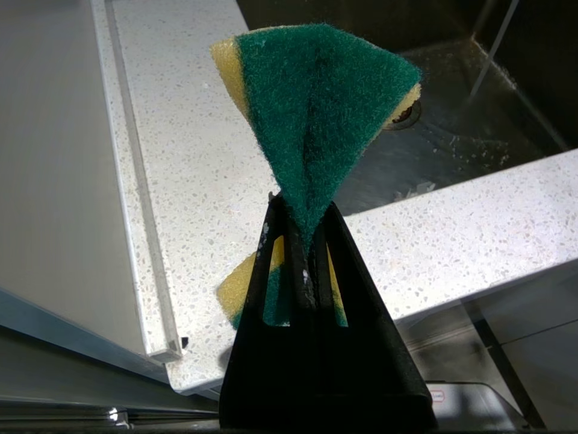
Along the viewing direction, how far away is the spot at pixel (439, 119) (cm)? About 73.2 centimeters.
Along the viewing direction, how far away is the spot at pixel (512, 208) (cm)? About 36.7 centimeters.
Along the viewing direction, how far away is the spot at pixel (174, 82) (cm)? About 44.6 centimeters.
